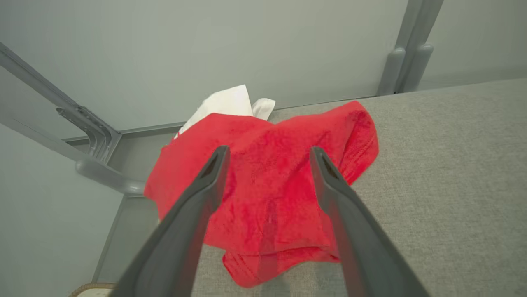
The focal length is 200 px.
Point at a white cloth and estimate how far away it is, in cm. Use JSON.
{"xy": [227, 102], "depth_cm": 24.2}
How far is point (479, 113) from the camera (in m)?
0.212
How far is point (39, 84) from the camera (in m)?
0.569
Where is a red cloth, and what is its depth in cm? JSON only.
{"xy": [264, 228], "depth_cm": 16.6}
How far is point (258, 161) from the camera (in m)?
0.176
